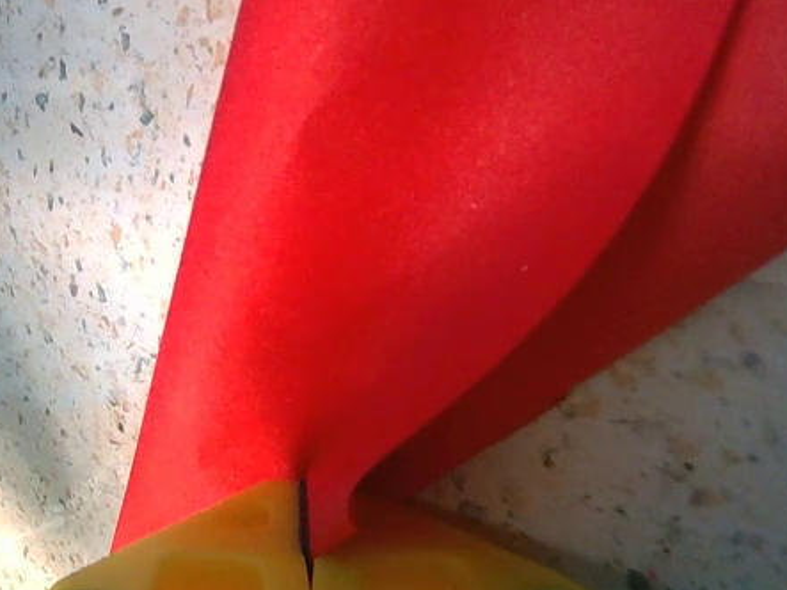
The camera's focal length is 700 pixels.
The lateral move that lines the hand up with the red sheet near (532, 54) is 0.7 inches to the right.
